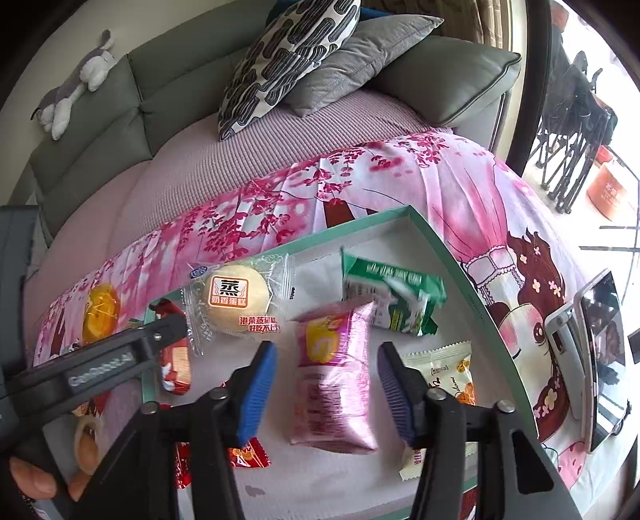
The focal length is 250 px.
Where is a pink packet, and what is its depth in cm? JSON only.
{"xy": [332, 335], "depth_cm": 15.0}
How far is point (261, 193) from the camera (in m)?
0.305
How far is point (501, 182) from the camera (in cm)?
24.6
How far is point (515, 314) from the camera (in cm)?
16.4
